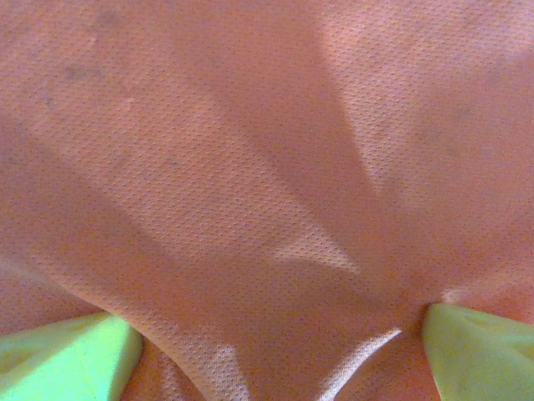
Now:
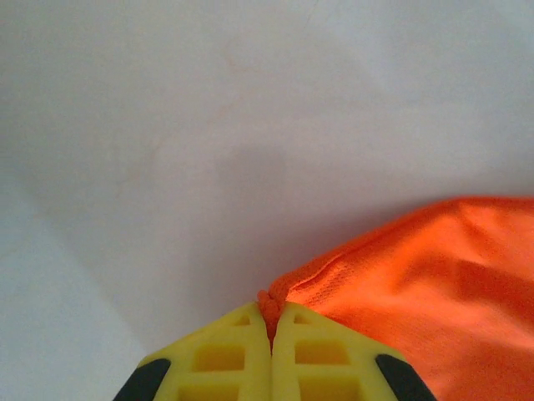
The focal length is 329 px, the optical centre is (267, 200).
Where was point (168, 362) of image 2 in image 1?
on the gripper
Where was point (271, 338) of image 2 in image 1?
on the gripper
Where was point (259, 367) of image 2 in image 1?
on the gripper
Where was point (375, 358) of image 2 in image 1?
on the gripper
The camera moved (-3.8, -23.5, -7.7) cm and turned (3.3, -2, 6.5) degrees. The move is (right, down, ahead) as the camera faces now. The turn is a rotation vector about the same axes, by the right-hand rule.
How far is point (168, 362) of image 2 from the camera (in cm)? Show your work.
In image 1: it moves with the camera, so can't triangulate
Estimated depth ≈ 6.2 cm
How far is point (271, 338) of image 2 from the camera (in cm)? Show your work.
In image 1: it moves with the camera, so can't triangulate
Estimated depth ≈ 7.2 cm
